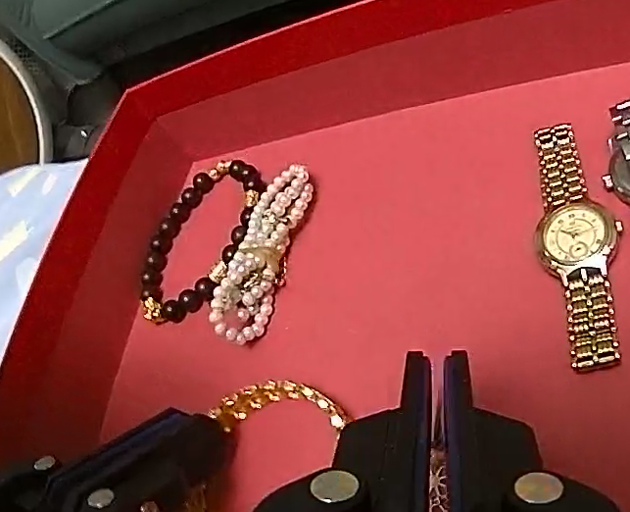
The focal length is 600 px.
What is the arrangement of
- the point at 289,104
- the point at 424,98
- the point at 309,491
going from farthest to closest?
1. the point at 289,104
2. the point at 424,98
3. the point at 309,491

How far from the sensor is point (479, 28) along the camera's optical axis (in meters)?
0.181

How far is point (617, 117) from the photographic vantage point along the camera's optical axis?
0.147m

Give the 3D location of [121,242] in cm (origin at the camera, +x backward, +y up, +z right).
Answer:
(-23.7, 0.4, -7.9)

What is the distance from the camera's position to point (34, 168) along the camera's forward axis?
41.3 centimetres

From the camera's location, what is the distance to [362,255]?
192 millimetres

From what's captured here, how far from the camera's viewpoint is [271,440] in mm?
173

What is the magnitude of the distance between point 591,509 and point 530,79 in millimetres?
157

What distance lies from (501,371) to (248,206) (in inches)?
4.60

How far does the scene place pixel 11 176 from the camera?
16.69 inches

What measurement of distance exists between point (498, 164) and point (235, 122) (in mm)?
115

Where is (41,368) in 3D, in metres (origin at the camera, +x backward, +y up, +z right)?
(-0.198, -0.040, -0.099)

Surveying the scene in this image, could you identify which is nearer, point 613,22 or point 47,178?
point 613,22

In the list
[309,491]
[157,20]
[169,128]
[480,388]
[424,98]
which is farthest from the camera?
[157,20]

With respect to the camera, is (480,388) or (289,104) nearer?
(480,388)

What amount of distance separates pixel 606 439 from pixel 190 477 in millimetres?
108

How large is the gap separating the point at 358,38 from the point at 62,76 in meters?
1.211

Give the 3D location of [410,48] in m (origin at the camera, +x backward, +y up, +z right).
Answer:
(-0.195, 0.070, 0.031)

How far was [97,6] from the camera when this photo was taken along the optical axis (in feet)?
3.058

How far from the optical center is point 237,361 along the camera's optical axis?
197 mm

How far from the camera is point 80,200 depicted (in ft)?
0.726

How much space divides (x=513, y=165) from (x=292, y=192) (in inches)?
3.07

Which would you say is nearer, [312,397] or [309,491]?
[309,491]
